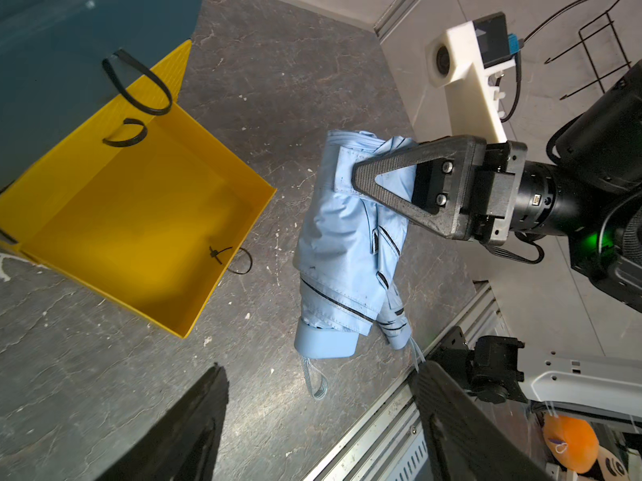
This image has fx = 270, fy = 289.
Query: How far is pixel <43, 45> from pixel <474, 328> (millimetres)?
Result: 774 millimetres
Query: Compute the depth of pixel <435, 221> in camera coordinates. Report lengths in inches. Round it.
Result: 7 inches
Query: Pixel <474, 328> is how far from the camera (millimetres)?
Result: 645 millimetres
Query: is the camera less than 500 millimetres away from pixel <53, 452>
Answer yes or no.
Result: yes
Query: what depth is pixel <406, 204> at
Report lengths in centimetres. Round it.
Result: 18 centimetres
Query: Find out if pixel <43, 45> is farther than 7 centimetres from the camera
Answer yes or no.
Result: yes
